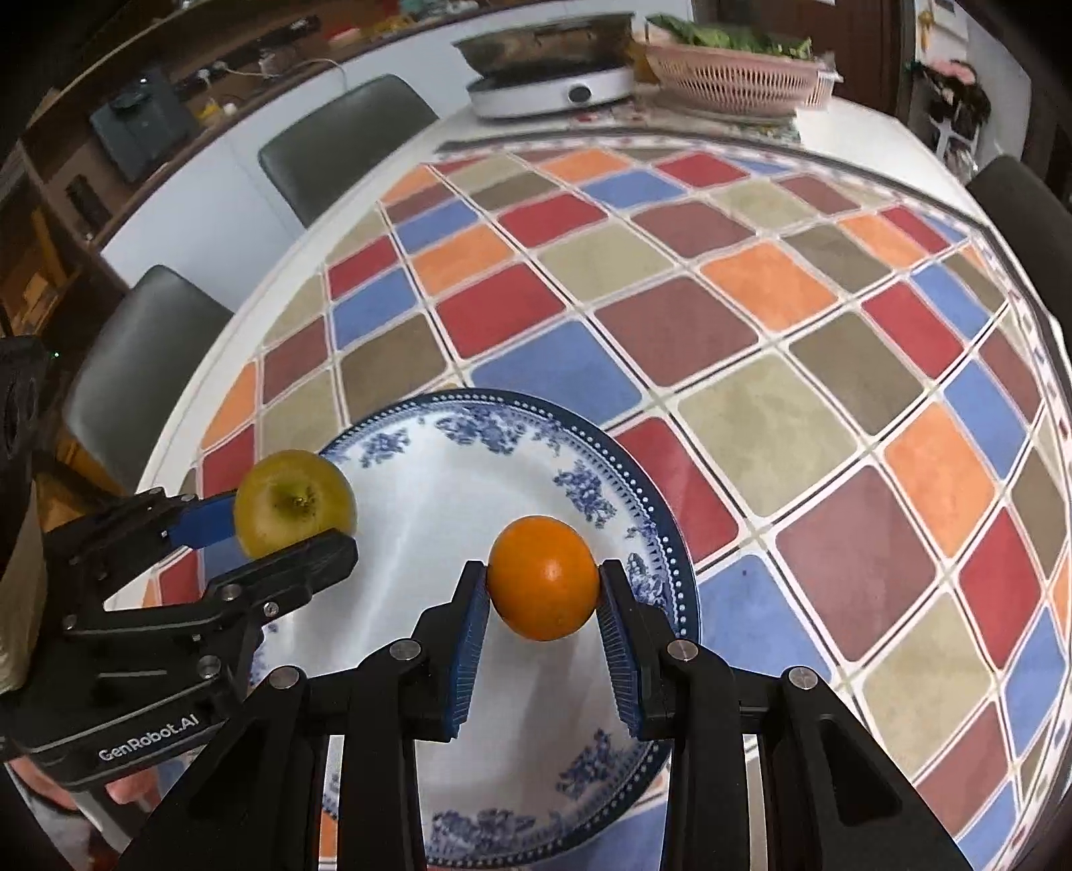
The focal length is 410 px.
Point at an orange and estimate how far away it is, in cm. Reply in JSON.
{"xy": [541, 567], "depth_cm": 10.3}
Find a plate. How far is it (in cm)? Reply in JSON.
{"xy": [545, 763], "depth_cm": 12.4}
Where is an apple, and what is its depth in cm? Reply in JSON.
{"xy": [295, 494], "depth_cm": 12.4}
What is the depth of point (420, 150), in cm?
45.0
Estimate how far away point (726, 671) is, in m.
0.066
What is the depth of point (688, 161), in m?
0.293
